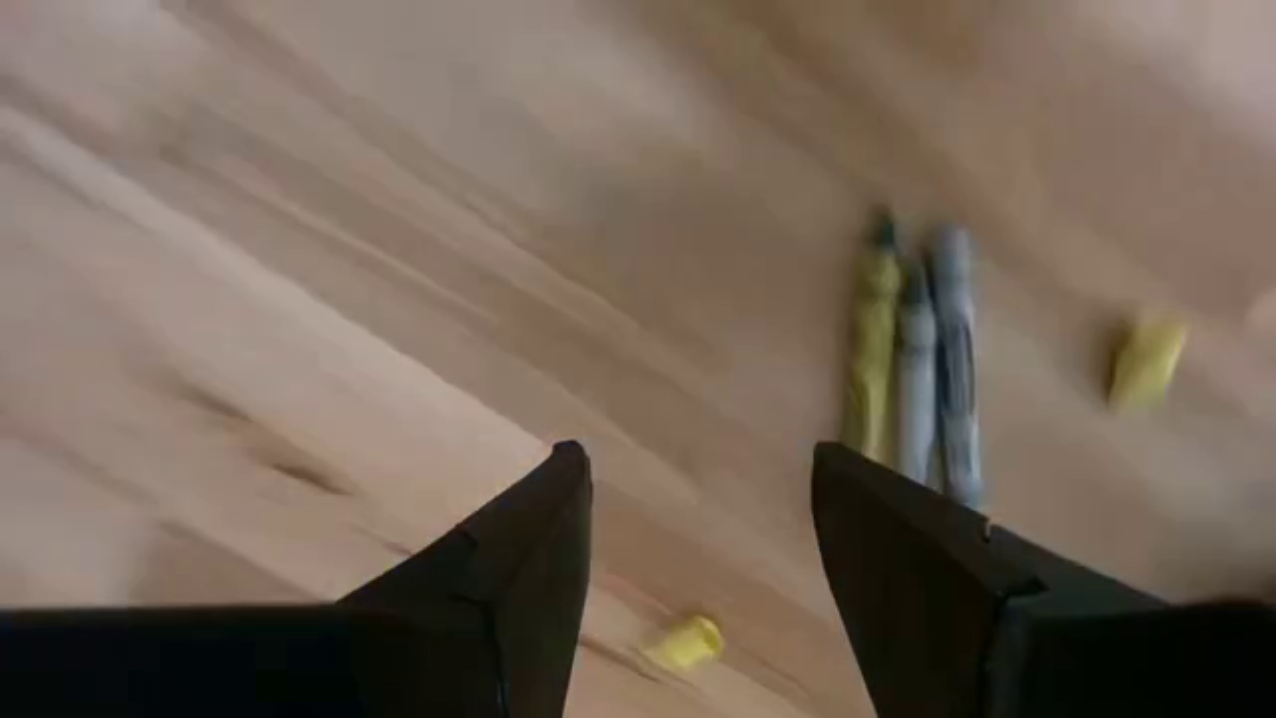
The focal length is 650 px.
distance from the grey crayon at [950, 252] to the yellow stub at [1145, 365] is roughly 61 millimeters
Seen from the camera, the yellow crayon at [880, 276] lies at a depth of 164 millimeters.
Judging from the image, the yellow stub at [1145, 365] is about 23 millimeters long.
